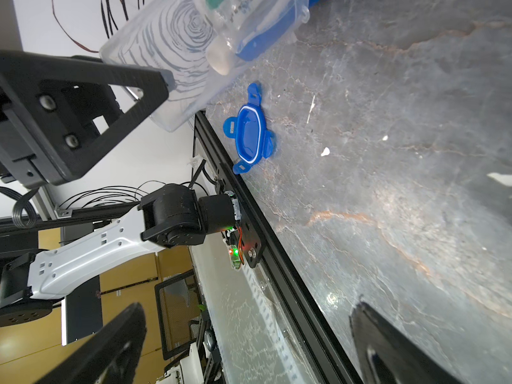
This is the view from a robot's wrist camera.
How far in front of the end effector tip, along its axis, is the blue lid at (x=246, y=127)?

28.1 centimetres

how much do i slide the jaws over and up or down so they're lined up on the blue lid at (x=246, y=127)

left: 0.8 centimetres and up: 2.1 centimetres

